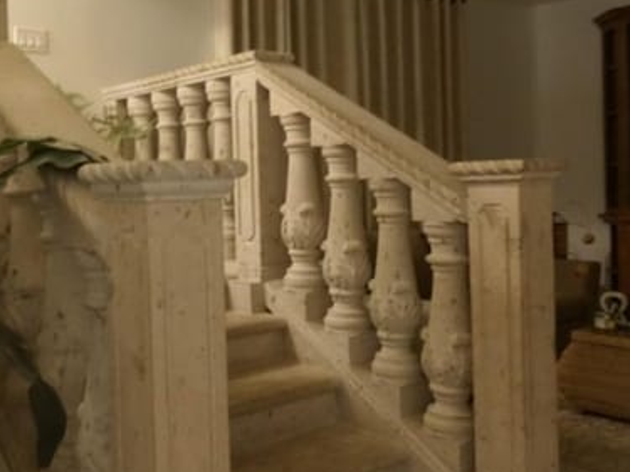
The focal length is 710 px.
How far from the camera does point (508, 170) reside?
5.81 ft

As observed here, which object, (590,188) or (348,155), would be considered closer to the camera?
(348,155)

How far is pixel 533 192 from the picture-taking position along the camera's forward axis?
5.94 feet

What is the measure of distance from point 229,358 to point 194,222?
1131mm

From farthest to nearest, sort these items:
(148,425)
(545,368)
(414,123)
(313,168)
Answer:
(414,123) → (313,168) → (545,368) → (148,425)

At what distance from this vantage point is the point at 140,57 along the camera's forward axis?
3543mm

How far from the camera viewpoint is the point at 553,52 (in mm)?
5612

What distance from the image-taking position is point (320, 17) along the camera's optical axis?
13.6 feet

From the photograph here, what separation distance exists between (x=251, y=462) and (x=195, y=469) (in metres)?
0.76

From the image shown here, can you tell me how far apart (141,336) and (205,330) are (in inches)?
4.4

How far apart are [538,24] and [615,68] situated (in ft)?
2.61

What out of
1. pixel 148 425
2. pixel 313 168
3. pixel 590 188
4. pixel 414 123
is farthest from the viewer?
pixel 590 188

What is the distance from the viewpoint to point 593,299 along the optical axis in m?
4.27

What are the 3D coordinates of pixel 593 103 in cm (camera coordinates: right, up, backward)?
(204, 99, -550)

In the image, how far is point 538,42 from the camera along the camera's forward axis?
224 inches

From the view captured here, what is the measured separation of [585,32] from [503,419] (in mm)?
4357

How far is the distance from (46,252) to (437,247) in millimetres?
1019

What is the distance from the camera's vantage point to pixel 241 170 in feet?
4.05

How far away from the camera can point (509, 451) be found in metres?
1.87

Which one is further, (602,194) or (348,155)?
(602,194)

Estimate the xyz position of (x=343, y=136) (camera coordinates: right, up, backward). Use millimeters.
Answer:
(81, 291, -2089)

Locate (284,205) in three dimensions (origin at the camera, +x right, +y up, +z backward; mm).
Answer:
(-103, 101, -2371)

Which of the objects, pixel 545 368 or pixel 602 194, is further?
pixel 602 194
